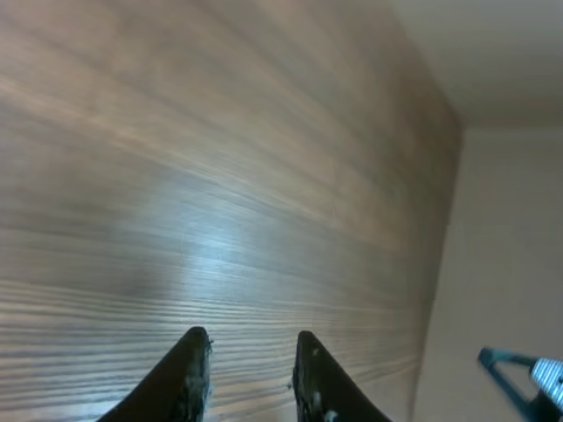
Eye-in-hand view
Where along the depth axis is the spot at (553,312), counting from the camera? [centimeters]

Approximately 87.2 centimeters.

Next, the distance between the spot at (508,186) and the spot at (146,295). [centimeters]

Approximately 93.8 centimeters.

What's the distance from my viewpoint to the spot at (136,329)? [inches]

Approximately 13.4 inches.

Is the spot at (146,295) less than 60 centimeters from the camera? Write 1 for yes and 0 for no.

1

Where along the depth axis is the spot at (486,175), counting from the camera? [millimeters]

Approximately 1005 millimeters.

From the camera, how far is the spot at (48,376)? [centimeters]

Approximately 28.3 centimeters.

